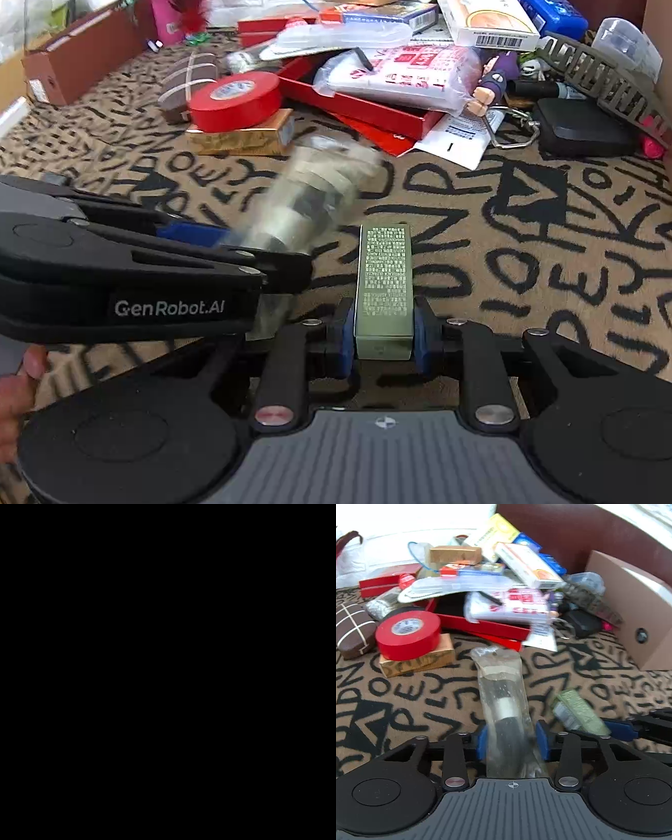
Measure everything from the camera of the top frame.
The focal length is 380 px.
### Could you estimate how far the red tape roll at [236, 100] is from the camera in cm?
25.0 cm

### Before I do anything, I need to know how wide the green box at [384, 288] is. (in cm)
2.1 cm

